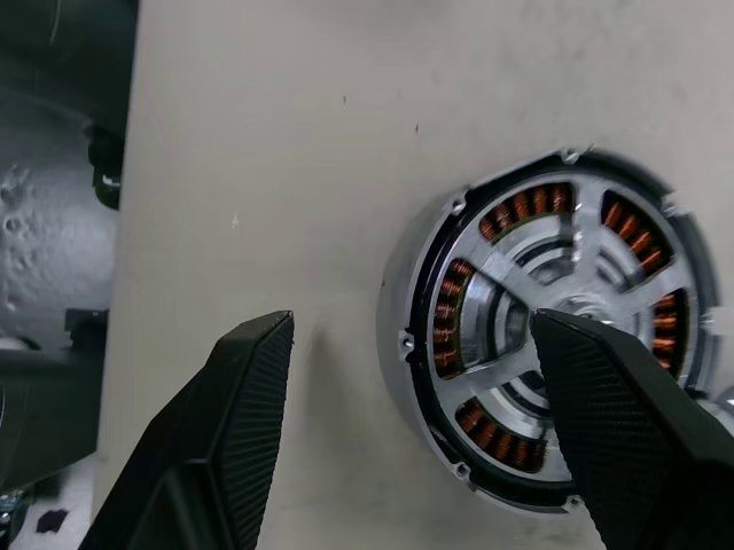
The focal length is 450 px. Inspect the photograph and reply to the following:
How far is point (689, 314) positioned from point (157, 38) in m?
0.164

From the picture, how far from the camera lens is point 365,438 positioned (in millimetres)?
128

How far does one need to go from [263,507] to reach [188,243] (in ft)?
0.240

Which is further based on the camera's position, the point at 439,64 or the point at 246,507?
the point at 439,64

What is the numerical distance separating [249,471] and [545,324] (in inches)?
2.55

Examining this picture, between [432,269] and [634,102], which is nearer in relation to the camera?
[432,269]

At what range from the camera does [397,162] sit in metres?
0.136

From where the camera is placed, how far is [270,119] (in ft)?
0.421

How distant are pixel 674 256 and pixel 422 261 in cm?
6.8

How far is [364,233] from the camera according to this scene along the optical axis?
133mm

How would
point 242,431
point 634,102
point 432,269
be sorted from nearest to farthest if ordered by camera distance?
point 242,431, point 432,269, point 634,102

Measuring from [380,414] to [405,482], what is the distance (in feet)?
0.064

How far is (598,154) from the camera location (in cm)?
11.8

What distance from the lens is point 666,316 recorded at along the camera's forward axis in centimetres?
12.1

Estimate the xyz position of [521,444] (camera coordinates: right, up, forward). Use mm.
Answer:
(41, -43, 115)

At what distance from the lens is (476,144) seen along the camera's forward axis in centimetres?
14.2

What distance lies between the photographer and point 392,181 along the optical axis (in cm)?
13.5

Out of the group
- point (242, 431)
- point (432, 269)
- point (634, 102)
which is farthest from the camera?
point (634, 102)

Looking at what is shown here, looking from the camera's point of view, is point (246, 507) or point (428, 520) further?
point (428, 520)

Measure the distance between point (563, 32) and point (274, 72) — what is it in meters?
0.098

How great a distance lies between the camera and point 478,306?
0.115 m

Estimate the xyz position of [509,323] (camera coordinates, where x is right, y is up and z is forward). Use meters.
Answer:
(0.038, -0.013, 0.116)

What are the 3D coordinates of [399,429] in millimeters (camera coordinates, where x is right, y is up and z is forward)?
(11, -44, 130)
